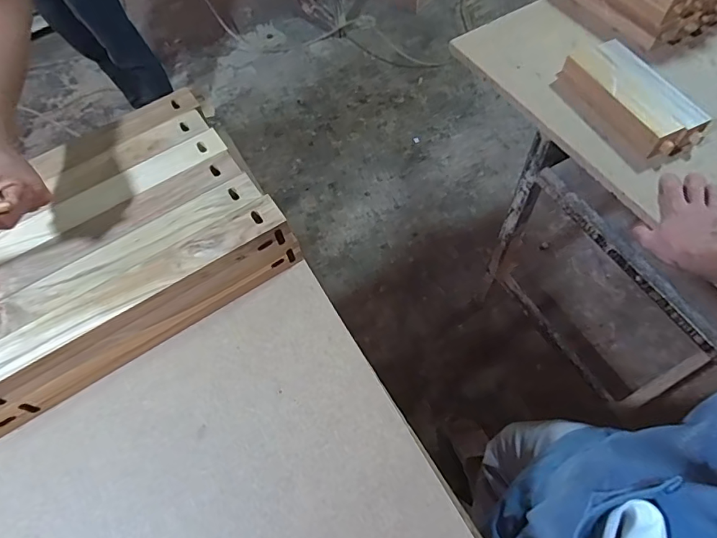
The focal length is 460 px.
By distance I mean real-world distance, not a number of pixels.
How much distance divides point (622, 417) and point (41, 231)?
1.318 meters

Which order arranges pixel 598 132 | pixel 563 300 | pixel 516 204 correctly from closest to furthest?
pixel 598 132, pixel 516 204, pixel 563 300

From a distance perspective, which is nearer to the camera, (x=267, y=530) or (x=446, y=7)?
(x=267, y=530)

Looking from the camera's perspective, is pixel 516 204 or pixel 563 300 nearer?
pixel 516 204

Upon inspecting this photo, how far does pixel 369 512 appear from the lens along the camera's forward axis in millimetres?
444

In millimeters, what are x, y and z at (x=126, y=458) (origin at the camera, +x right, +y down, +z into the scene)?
(-244, 200, 481)

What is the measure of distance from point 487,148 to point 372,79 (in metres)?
0.645

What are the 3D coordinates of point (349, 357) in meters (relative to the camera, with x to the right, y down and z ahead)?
(-0.011, 0.101, 0.522)

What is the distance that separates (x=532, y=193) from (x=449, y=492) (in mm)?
757

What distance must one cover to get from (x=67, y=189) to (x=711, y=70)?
1004mm

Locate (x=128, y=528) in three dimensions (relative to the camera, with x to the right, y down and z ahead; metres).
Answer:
(-0.227, 0.257, 0.449)

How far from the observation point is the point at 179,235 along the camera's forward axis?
0.511m

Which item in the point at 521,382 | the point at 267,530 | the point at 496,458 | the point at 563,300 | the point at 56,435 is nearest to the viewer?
the point at 267,530

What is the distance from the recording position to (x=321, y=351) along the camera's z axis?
0.527m

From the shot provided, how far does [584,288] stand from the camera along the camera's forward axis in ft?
5.044

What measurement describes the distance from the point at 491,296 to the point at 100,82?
2057 mm

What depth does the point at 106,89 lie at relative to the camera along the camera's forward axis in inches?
85.70

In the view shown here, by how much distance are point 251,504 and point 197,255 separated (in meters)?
0.262

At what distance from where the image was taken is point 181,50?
232.5cm

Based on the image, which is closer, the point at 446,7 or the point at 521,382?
the point at 521,382

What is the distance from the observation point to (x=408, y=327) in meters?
1.499

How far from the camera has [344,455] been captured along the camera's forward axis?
469 mm

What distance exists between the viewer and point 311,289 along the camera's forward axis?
0.569 metres
